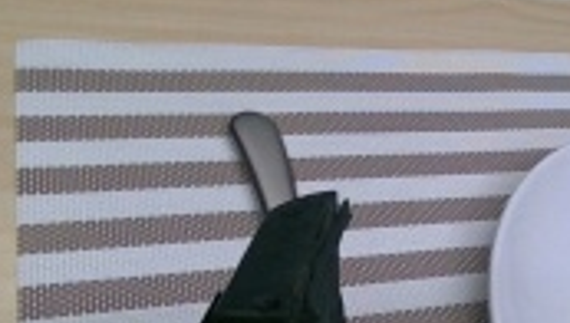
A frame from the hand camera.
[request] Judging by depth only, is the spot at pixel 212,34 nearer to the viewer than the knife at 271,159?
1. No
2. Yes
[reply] 1.
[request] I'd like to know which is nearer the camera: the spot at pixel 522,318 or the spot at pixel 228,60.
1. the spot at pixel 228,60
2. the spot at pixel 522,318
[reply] 2.
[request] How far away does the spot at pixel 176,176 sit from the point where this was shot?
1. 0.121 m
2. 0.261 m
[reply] 2.
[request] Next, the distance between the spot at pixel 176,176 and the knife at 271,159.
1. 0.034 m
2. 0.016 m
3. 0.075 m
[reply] 1.
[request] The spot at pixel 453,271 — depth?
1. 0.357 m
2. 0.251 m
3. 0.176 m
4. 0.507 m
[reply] 2.
